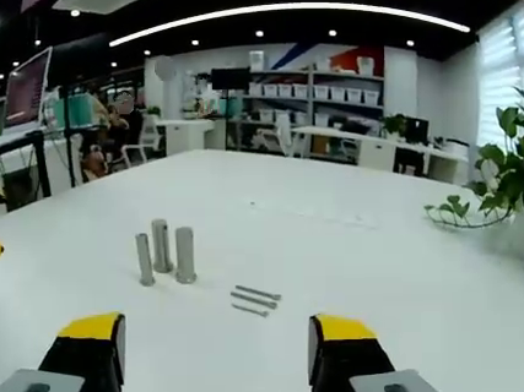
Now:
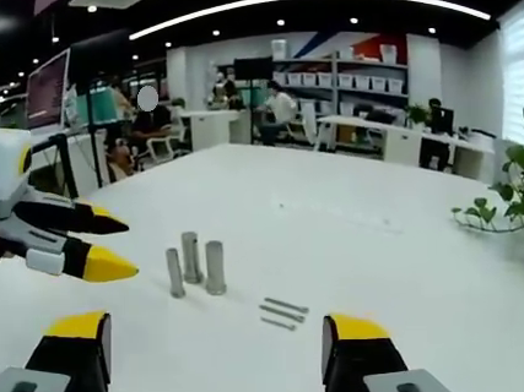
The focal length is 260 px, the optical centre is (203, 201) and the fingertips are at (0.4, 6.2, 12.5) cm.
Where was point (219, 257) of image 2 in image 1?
[189, 246]
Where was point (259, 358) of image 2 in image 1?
[231, 343]
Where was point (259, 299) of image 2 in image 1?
[230, 287]
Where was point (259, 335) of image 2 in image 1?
[231, 321]
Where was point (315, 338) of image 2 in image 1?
[293, 329]
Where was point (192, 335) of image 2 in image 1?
[162, 321]
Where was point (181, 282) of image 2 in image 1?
[150, 271]
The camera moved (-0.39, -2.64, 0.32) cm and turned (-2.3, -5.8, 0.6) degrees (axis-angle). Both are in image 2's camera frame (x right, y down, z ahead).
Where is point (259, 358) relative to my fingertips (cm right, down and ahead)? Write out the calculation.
Same point in image 1: (231, 343)
Lens distortion: too large to triangulate
Estimated depth ≈ 20.3 cm
Right of the camera ≈ 5.1 cm
Down from the camera ≈ 14.4 cm
Offset = (right, down, depth) - fingertips = (5.1, 14.4, 20.3) - (0.4, 6.2, 12.5) = (4.7, 8.2, 7.8) cm
Between the fingers? no
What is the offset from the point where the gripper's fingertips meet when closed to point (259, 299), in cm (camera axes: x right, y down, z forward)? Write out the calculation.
Same point in image 1: (230, 287)
Lens distortion: too large to triangulate
Estimated depth ≈ 27.8 cm
Right of the camera ≈ 6.4 cm
Down from the camera ≈ 11.2 cm
Offset = (right, down, depth) - fingertips = (6.4, 11.2, 27.8) - (0.4, 6.2, 12.5) = (6.0, 5.0, 15.3) cm
Between the fingers? no
